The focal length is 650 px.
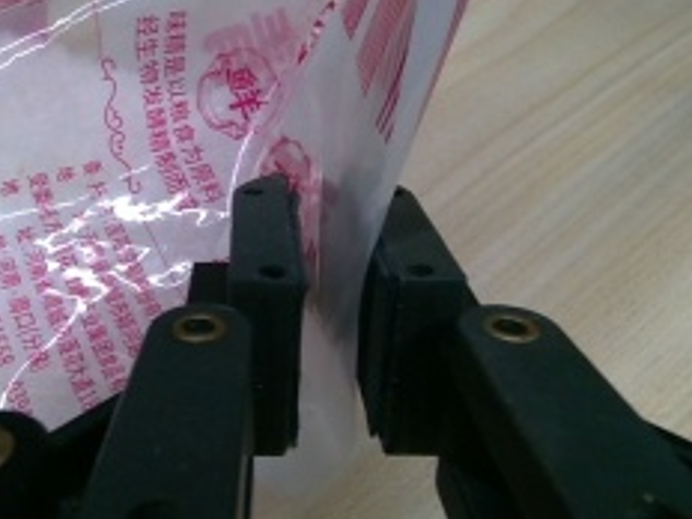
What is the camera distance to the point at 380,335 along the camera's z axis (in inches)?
3.32

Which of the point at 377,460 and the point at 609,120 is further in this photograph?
the point at 609,120

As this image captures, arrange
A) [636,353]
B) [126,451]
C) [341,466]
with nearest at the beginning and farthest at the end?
[126,451], [341,466], [636,353]

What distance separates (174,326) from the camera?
70 millimetres

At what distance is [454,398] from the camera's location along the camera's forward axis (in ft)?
0.27

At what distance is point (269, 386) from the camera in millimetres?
79

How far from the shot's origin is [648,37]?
0.20 metres

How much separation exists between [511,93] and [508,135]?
0.053ft

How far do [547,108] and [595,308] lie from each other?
0.06m

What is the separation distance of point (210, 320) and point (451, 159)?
0.370 feet

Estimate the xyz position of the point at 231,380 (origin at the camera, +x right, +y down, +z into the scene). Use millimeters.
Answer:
(-11, 12, 64)

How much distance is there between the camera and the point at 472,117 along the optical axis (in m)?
0.18

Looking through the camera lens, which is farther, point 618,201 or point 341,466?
point 618,201

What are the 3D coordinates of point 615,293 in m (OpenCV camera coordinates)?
(0.061, 0.008, 0.156)

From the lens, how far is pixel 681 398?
0.14 metres

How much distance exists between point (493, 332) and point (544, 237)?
0.09 meters

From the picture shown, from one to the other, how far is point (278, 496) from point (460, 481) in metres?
0.06

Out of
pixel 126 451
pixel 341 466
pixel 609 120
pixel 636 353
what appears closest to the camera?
pixel 126 451

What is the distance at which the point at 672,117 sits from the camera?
7.43 inches

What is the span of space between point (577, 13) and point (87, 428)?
19.7 cm

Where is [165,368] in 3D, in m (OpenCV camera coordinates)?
(-0.018, 0.011, 0.064)

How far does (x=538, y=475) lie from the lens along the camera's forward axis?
5.7cm
